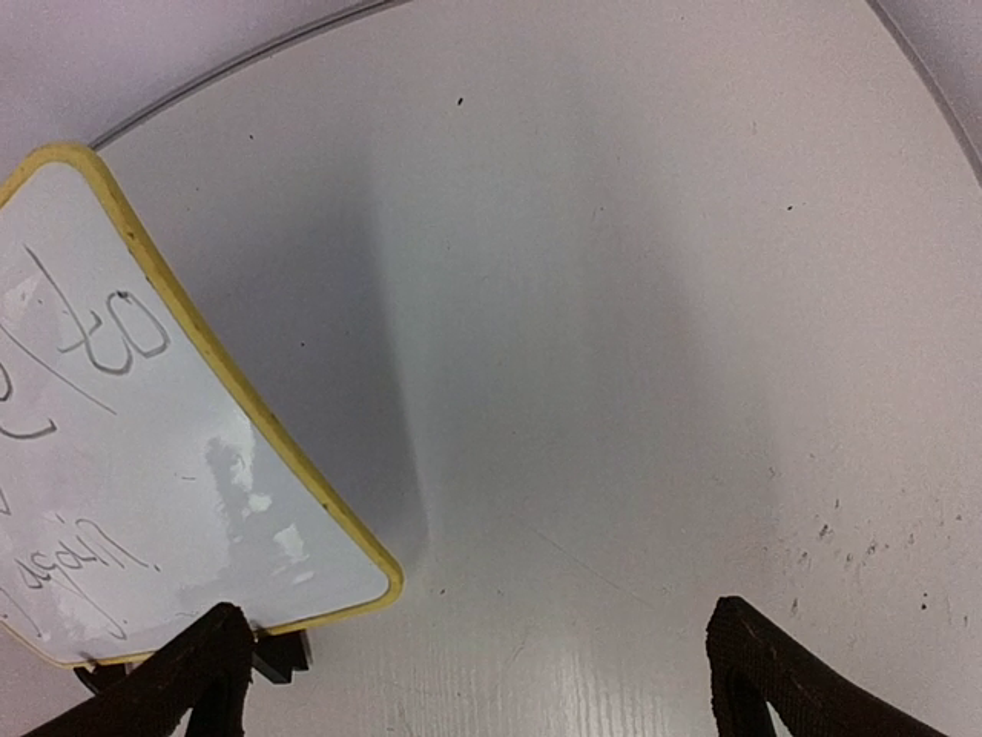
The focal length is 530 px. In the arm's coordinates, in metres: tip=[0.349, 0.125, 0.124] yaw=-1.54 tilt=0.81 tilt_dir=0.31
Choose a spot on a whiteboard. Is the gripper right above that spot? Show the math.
Whiteboard: at (158, 495)
Spot straight below the gripper: (566, 576)
Error right in the image ≈ -0.135 m
Error up in the image ≈ 0.027 m
Image right, in the arm's axes = (cos(yaw), sin(yaw)) = (cos(-1.54), sin(-1.54)) = (0.031, -1.000)
Image up, in the arm's axes = (-sin(yaw), cos(yaw)) = (1.000, 0.031)
Move = error right × image right + error up × image up = -0.135 × (0.031, -1.000) + 0.027 × (1.000, 0.031) = (0.023, 0.136) m
Goal = tip + move = (0.349, 0.125) + (0.023, 0.136) = (0.372, 0.261) m
Length of the move = √(0.023² + 0.136²) = 0.138 m
Lined up (within 0.02 m)? 0.138 ≥ 0.02, so no
